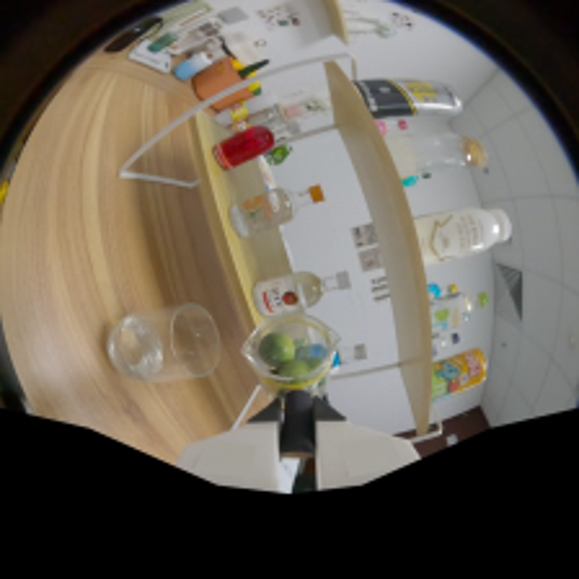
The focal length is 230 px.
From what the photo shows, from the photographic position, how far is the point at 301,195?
0.695 ft

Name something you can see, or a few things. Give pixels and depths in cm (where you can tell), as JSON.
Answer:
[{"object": "orange pot", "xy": [218, 78]}, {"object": "two-level wooden shelf", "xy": [376, 195]}, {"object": "red bottle", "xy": [246, 146], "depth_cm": 20.3}, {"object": "dark bottle", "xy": [407, 94]}, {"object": "small clear cup", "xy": [293, 352]}, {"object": "empty clear glass", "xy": [161, 342]}]

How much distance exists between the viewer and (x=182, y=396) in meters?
0.280

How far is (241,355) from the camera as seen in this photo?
18.36 inches

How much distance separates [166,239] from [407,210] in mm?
344

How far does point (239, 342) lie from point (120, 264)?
301 mm

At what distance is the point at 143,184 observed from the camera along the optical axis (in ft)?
0.922

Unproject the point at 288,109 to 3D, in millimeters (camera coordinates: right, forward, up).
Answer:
(-9, 1078, 1147)

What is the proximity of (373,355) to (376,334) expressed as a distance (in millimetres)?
235

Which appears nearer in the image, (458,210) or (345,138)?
(458,210)

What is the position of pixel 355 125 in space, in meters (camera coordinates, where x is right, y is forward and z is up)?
(0.073, 0.191, 0.183)

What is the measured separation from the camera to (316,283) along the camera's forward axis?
0.222 metres

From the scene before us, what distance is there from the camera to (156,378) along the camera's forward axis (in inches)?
6.56

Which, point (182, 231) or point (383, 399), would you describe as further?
point (383, 399)

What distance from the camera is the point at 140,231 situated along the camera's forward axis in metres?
0.274

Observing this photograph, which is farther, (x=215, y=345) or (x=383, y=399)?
(x=383, y=399)

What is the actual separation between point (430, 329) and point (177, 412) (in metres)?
0.334

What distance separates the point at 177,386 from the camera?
0.277 meters
